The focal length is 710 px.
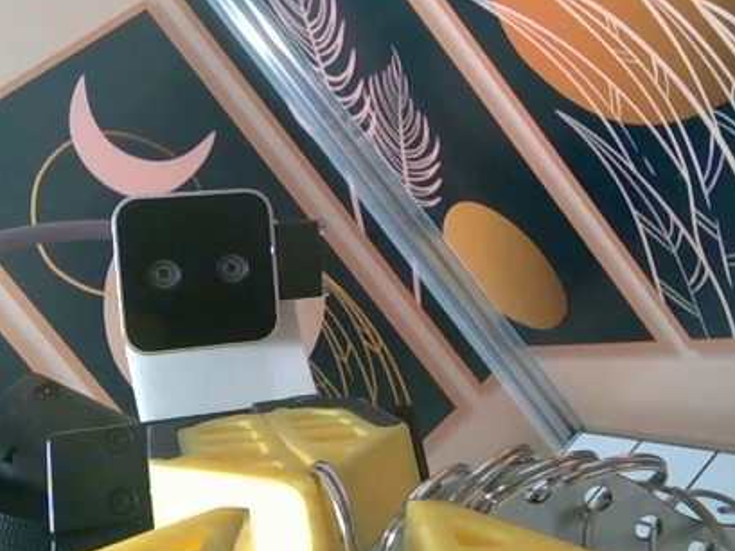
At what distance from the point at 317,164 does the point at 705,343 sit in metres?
0.463

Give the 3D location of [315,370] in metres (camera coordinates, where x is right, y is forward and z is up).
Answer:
(-0.062, 0.835, -0.112)

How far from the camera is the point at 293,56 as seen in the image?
838 mm

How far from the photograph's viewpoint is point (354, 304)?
2.829 ft

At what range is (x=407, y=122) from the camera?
0.775 meters

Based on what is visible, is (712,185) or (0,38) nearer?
(712,185)

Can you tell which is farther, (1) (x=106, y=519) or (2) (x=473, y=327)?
(2) (x=473, y=327)

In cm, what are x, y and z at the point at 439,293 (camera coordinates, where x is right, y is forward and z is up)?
(8.8, 89.8, -2.3)

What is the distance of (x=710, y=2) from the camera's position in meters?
0.447

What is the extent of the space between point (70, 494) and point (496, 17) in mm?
521

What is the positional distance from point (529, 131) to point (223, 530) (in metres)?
0.606

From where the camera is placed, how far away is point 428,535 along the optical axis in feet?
0.260

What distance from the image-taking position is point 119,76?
78.8 cm

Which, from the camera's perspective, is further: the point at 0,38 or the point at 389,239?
the point at 389,239

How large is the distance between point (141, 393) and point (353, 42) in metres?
0.628

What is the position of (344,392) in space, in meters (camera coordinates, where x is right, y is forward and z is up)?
(-0.029, 0.844, -0.139)

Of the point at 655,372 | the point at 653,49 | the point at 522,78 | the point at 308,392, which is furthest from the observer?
the point at 655,372

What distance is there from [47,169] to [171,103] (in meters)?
0.159

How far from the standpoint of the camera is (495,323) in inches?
35.33

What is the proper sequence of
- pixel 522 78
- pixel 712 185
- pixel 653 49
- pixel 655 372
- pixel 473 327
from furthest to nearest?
pixel 473 327, pixel 655 372, pixel 522 78, pixel 712 185, pixel 653 49

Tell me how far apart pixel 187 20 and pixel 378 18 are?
0.263 metres

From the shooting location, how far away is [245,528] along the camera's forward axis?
0.271 feet

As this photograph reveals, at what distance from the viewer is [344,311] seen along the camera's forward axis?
0.857m
